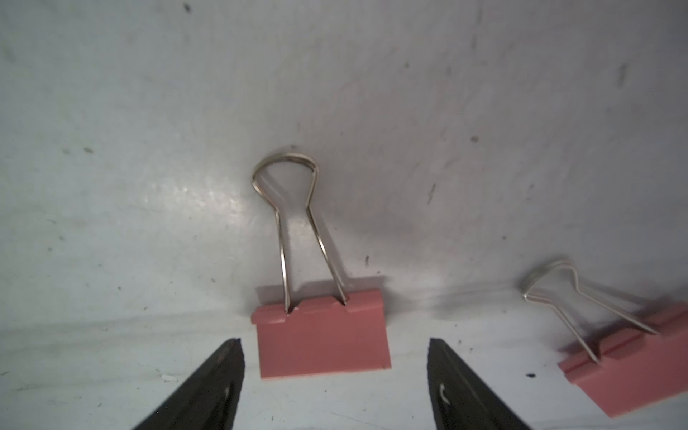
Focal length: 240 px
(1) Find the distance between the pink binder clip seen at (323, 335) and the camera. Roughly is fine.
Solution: Approximately 9 centimeters.
